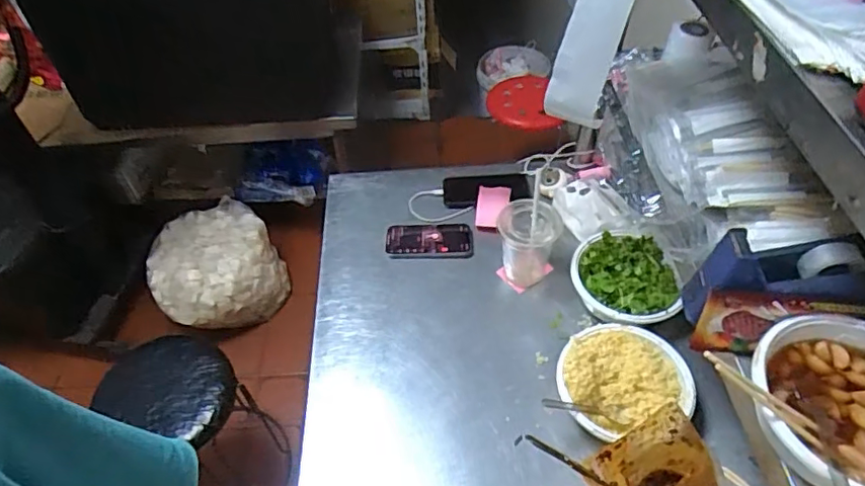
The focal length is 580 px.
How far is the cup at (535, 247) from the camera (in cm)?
91.9
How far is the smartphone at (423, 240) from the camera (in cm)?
99.8
